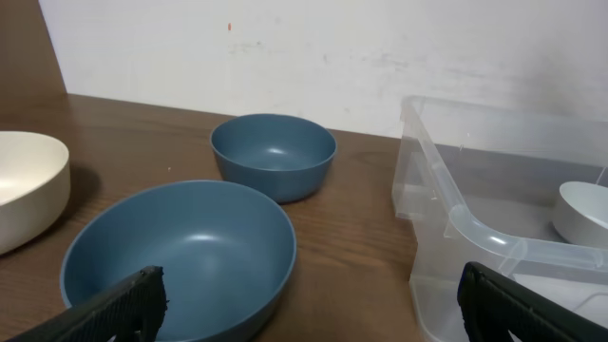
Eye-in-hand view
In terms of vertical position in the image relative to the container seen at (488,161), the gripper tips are further down.
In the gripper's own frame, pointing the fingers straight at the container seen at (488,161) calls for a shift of 24.8cm to the right and 9.8cm down.
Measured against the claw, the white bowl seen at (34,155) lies left.
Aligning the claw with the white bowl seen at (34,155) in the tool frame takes 30.9cm to the left and 6.4cm down.
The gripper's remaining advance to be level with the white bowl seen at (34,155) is 24.9cm.
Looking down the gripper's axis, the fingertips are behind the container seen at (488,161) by 31.1cm.
